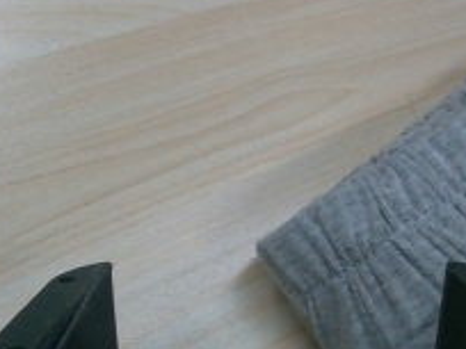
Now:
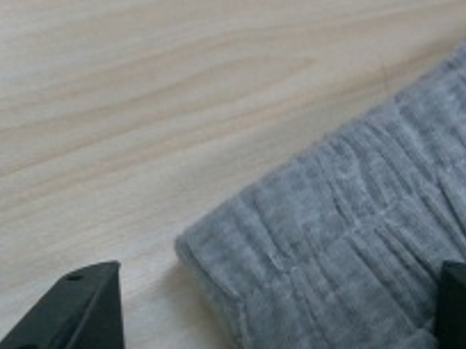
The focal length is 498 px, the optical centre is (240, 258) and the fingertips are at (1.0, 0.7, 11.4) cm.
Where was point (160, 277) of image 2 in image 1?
[239, 272]
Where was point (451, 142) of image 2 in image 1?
out of view
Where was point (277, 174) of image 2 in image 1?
[334, 194]
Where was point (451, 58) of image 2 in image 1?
out of view
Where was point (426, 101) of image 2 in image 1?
[447, 133]
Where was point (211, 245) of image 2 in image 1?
[284, 250]
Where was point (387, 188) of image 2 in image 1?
[425, 198]
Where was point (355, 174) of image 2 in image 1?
[397, 189]
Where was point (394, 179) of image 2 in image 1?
[430, 191]
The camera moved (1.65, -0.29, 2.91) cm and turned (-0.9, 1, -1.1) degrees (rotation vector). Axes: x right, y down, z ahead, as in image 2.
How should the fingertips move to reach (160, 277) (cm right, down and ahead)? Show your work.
Match in image 1: (239, 272)
Lens distortion: small
With the camera's turn undone = (239, 272) rotated by (0.9, -1, 1.1) degrees = (230, 264)
Shift in x = 230 - 160 = 70 px
Pixels from centre = 230 - 240 = -10 px
Depth = (focal length * move right - pixels from centre * move ahead) / shift = (498 * 1.65 - (-10) * 2.91) / 70 = (821.7 - (-29.1)) / 70 = 850.8 / 70 = 12.2 cm
Right of the camera = (x - centre x) * depth / focal length = (160 - 240) * 12.2 / 498 = -2.0 cm
Down from the camera = (y - centre y) * depth / focal length = (277 - 258) * 12.2 / 498 = 0.5 cm
Offset = (right, down, depth) - fingertips = (-2.0, 0.5, 12.2) - (1.0, 0.7, 11.4) = (-3.0, -0.2, 0.8) cm
Between the fingers? maybe
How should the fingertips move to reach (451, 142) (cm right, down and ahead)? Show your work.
Match in image 1: out of view, so can't triangulate
Estimated depth ≈ 13.4 cm
Right of the camera = (x - centre x) * depth / focal length = (451 - 240) * 13.4 / 498 = 5.7 cm
Down from the camera = (y - centre y) * depth / focal length = (142 - 258) * 13.4 / 498 = -3.1 cm
Offset = (right, down, depth) - fingertips = (5.7, -3.1, 13.4) - (1.0, 0.7, 11.4) = (4.7, -3.8, 2.0) cm
Between the fingers? no
